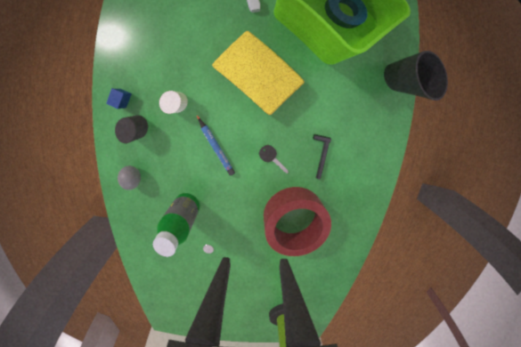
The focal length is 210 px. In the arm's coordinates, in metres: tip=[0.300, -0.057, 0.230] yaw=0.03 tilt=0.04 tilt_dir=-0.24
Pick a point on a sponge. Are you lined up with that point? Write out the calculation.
Sponge: pixel (258, 72)
Going straight down, the gripper lands at: (253, 180)
Gap right in the image ≈ 0.005 m
Gap up in the image ≈ 0.158 m
Image right, in the arm's axes = (cos(yaw), sin(yaw)) = (cos(0.03), sin(0.03)) = (1.000, 0.030)
Image up, in the arm's axes = (-sin(yaw), cos(yaw)) = (-0.030, 1.000)
Move = gap right × image right + gap up × image up = 0.005 × (1.000, 0.030) + 0.158 × (-0.030, 1.000) = (0.000, 0.158) m
New position = tip + move = (0.300, -0.057) + (0.000, 0.158) = (0.300, 0.101) m
Distance to move = √(0.000² + 0.158²) = 0.158 m
Lined up (within 0.02 m)? 0.158 ≥ 0.02, so no
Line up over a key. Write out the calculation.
Key: pixel (270, 156)
Going straight down, the gripper lands at: (253, 180)
Gap right in the image ≈ 0.025 m
Gap up in the image ≈ 0.039 m
Image right, in the arm's axes = (cos(yaw), sin(yaw)) = (cos(0.03), sin(0.03)) = (1.000, 0.030)
Image up, in the arm's axes = (-sin(yaw), cos(yaw)) = (-0.030, 1.000)
Move = gap right × image right + gap up × image up = 0.025 × (1.000, 0.030) + 0.039 × (-0.030, 1.000) = (0.024, 0.040) m
New position = tip + move = (0.300, -0.057) + (0.024, 0.040) = (0.324, -0.017) m
Distance to move = √(0.024² + 0.040²) = 0.047 m
Lined up already (within 0.02 m)? 0.047 ≥ 0.02, so no
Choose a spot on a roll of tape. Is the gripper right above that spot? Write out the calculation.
Roll of tape: pixel (304, 237)
Going straight down, the gripper lands at: (253, 180)
Gap right in the image ≈ 0.089 m
Gap up in the image ≈ -0.096 m
Image right, in the arm's axes = (cos(yaw), sin(yaw)) = (cos(0.03), sin(0.03)) = (1.000, 0.030)
Image up, in the arm's axes = (-sin(yaw), cos(yaw)) = (-0.030, 1.000)
Move = gap right × image right + gap up × image up = 0.089 × (1.000, 0.030) + (-0.096) × (-0.030, 1.000) = (0.092, -0.093) m
New position = tip + move = (0.300, -0.057) + (0.092, -0.093) = (0.392, -0.150) m
Distance to move = √(0.092² + (-0.093)²) = 0.131 m
Lined up (within 0.02 m)? 0.131 ≥ 0.02, so no
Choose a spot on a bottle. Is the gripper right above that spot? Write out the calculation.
Bottle: pixel (176, 224)
Going straight down, the gripper lands at: (253, 180)
Gap right in the image ≈ -0.099 m
Gap up in the image ≈ -0.029 m
Image right, in the arm's axes = (cos(yaw), sin(yaw)) = (cos(0.03), sin(0.03)) = (1.000, 0.030)
Image up, in the arm's axes = (-sin(yaw), cos(yaw)) = (-0.030, 1.000)
Move = gap right × image right + gap up × image up = -0.099 × (1.000, 0.030) + (-0.029) × (-0.030, 1.000) = (-0.098, -0.032) m
New position = tip + move = (0.300, -0.057) + (-0.098, -0.032) = (0.202, -0.089) m
Distance to move = √((-0.098)² + (-0.032)²) = 0.103 m
Lined up (within 0.02 m)? 0.103 ≥ 0.02, so no
